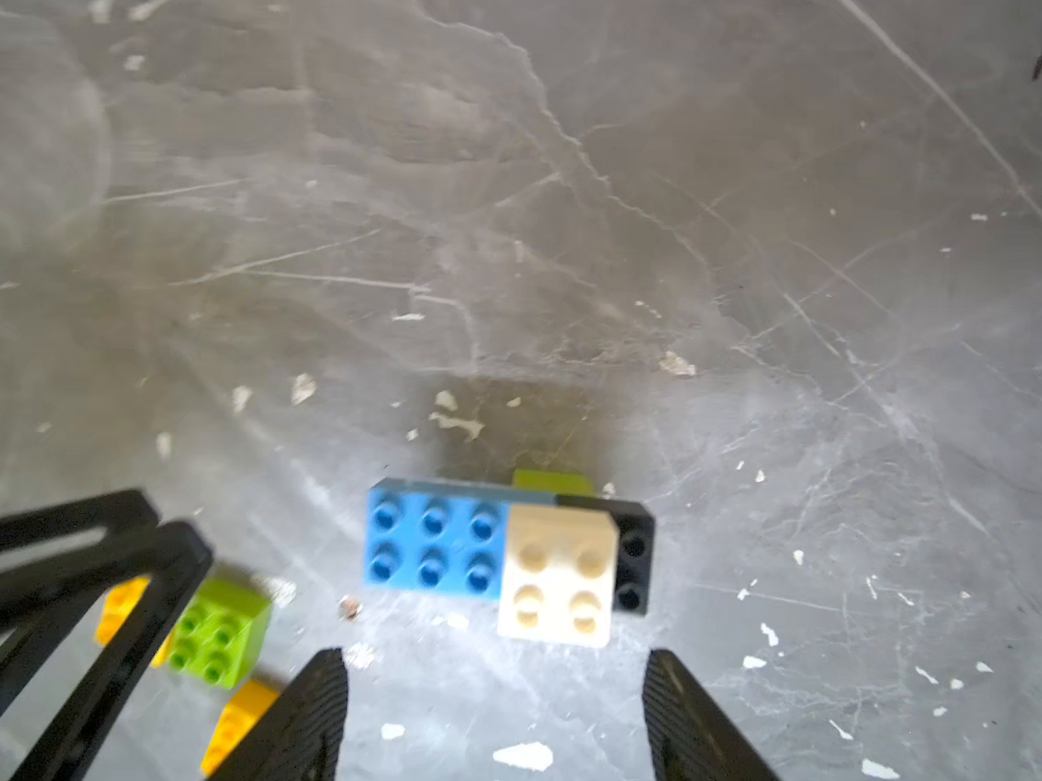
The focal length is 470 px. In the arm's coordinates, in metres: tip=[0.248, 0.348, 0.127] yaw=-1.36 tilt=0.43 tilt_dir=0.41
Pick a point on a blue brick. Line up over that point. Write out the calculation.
Blue brick: pixel (435, 521)
Where the gripper would land: (502, 590)
Offset right in the image ≈ -0.023 m
Offset up in the image ≈ 0.013 m
Image right, in the arm's axes = (cos(yaw), sin(yaw)) = (cos(-1.36), sin(-1.36)) = (0.209, -0.978)
Image up, in the arm's axes = (-sin(yaw), cos(yaw)) = (0.978, 0.209)
Move = offset right * image right + offset up * image up = -0.023 * (0.209, -0.978) + 0.013 * (0.978, 0.209) = (0.008, 0.025) m
Target = tip + move = (0.248, 0.348) + (0.008, 0.025) = (0.256, 0.373) m
Distance to move = sqrt(0.008^2 + 0.025^2) = 0.026 m
Lined up already (within 0.02 m)? 0.026 >= 0.02, so no
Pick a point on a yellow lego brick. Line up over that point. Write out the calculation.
Yellow lego brick: pixel (243, 706)
Where the gripper would land: (502, 590)
Offset right in the image ≈ -0.121 m
Offset up in the image ≈ -0.083 m
Image right, in the arm's axes = (cos(yaw), sin(yaw)) = (cos(-1.36), sin(-1.36)) = (0.209, -0.978)
Image up, in the arm's axes = (-sin(yaw), cos(yaw)) = (0.978, 0.209)
Move = offset right * image right + offset up * image up = -0.121 * (0.209, -0.978) + (-0.083) * (0.978, 0.209) = (-0.106, 0.101) m
Target = tip + move = (0.248, 0.348) + (-0.106, 0.101) = (0.142, 0.449) m
Distance to move = sqrt((-0.106)^2 + 0.101^2) = 0.146 m
Lined up already (within 0.02 m)? 0.146 >= 0.02, so no
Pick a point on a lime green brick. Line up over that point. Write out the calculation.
Lime green brick: pixel (224, 621)
Where the gripper would land: (502, 590)
Offset right in the image ≈ -0.126 m
Offset up in the image ≈ -0.044 m
Image right, in the arm's axes = (cos(yaw), sin(yaw)) = (cos(-1.36), sin(-1.36)) = (0.209, -0.978)
Image up, in the arm's axes = (-sin(yaw), cos(yaw)) = (0.978, 0.209)
Move = offset right * image right + offset up * image up = -0.126 * (0.209, -0.978) + (-0.044) * (0.978, 0.209) = (-0.069, 0.114) m
Target = tip + move = (0.248, 0.348) + (-0.069, 0.114) = (0.179, 0.462) m
Distance to move = sqrt((-0.069)^2 + 0.114^2) = 0.133 m
Lined up already (within 0.02 m)? 0.133 >= 0.02, so no
